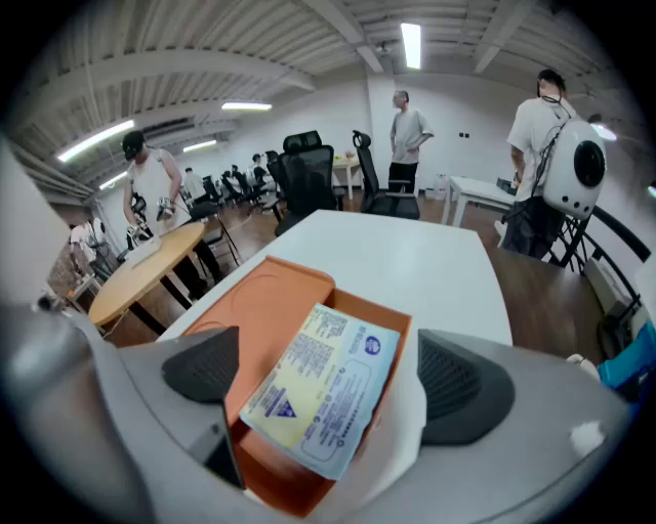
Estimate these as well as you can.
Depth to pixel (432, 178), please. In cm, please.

266.8cm

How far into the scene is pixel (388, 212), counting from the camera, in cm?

125.6cm

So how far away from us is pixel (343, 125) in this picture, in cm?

280.6cm

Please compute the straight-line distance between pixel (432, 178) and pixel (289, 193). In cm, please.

304.4cm

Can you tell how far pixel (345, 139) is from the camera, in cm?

298.7cm

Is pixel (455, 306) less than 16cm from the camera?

no

